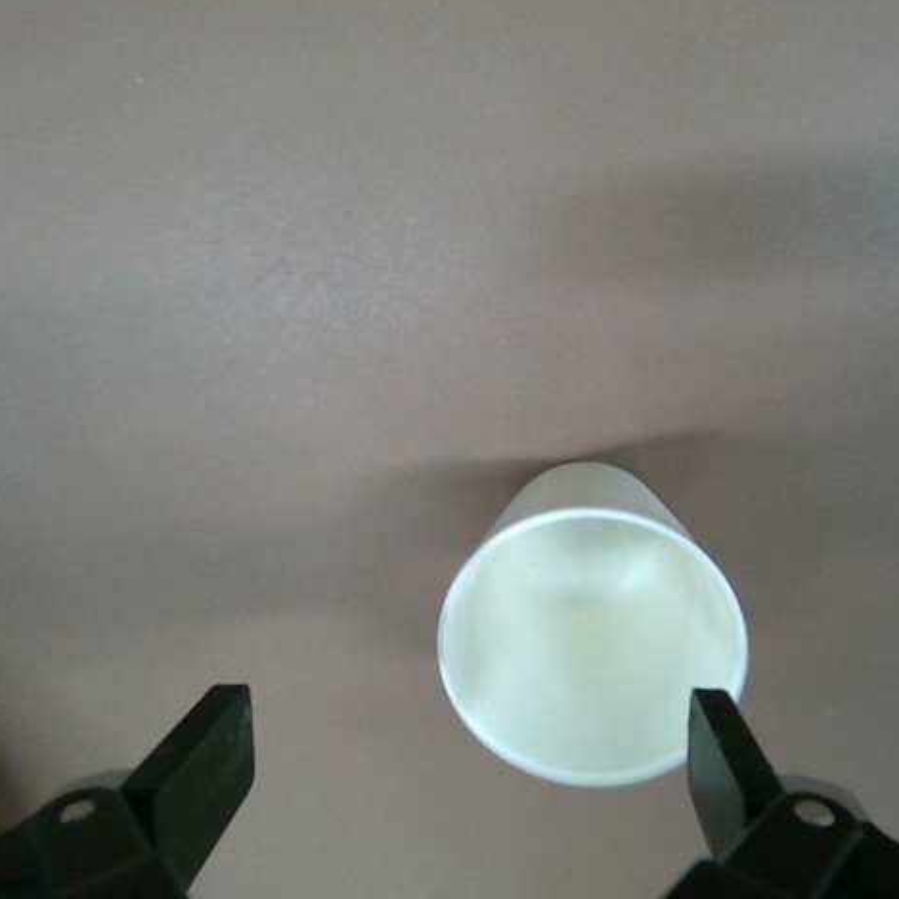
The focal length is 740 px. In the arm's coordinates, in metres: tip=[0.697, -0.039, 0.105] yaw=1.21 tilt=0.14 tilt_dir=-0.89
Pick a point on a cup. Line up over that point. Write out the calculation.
Cup: at (576, 601)
Spot straight below the gripper: (493, 624)
Error right in the picture ≈ 0.024 m
Error up in the picture ≈ -0.016 m (measured parallel to the ground, though from here the point appears above the landing spot)
Picture right, in the arm's axes = (cos(yaw), sin(yaw)) = (cos(1.21), sin(1.21)) = (0.353, 0.936)
Picture up, in the arm's axes = (-sin(yaw), cos(yaw)) = (-0.936, 0.353)
Move = error right · picture right + error up · picture up = 0.024 · (0.353, 0.936) + (-0.016) · (-0.936, 0.353) = (0.023, 0.017) m
New position = tip + move = (0.697, -0.039) + (0.023, 0.017) = (0.720, -0.022) m
Length of the move = √(0.023² + 0.017²) = 0.029 m
Lined up before the move (within 0.02 m)? 0.029 ≥ 0.02, so no
